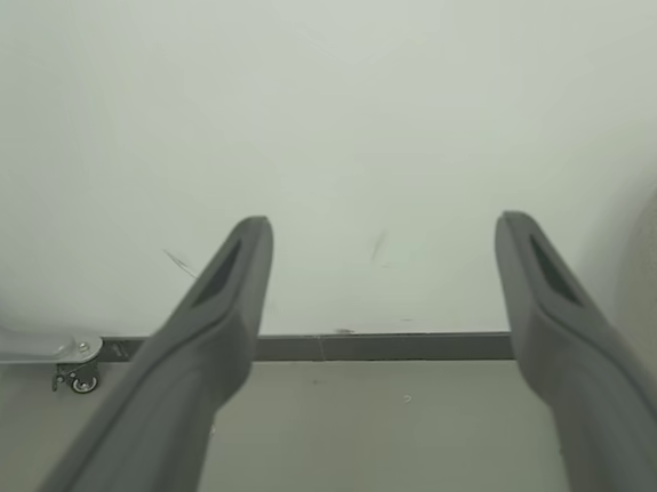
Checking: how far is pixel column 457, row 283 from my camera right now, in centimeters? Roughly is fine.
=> 66 cm
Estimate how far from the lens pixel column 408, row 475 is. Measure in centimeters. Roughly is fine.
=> 63 cm
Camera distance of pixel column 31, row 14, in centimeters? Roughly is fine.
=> 56 cm
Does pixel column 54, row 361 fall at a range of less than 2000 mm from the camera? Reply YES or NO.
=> YES
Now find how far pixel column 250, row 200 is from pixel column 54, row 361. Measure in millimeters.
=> 385 mm
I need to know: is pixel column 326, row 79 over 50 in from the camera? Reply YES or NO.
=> NO
